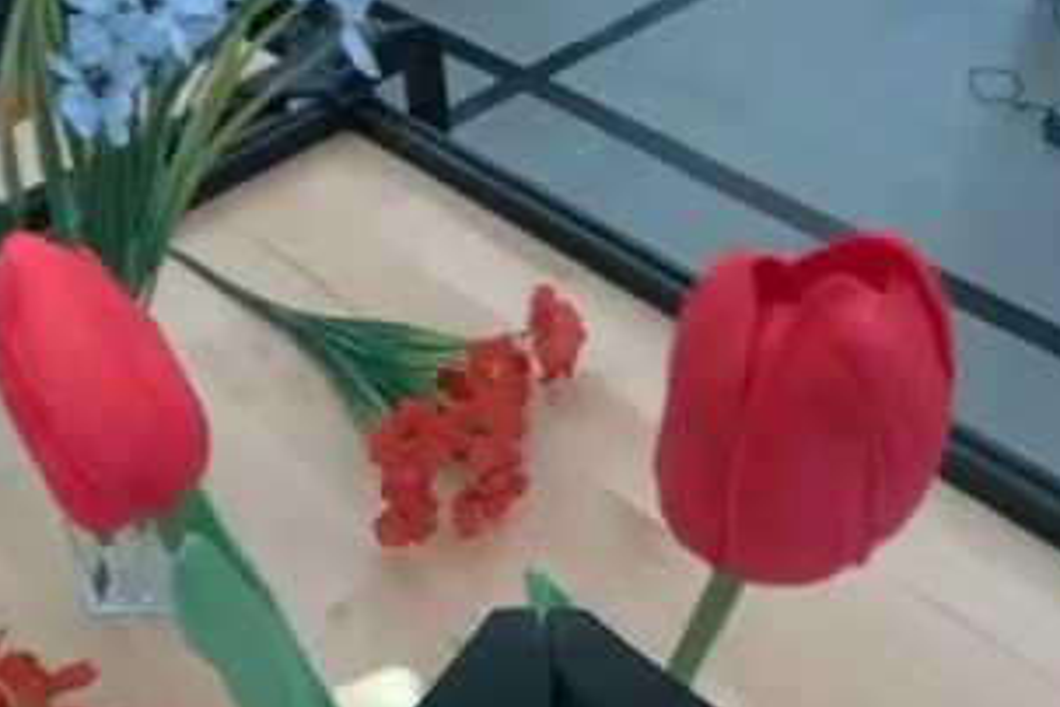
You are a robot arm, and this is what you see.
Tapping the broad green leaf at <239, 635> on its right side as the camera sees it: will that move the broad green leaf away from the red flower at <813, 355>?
yes

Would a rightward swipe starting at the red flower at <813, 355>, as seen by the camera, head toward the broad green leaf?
no

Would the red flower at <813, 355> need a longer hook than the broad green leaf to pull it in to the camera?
no

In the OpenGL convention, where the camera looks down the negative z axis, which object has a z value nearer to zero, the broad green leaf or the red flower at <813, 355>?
the red flower

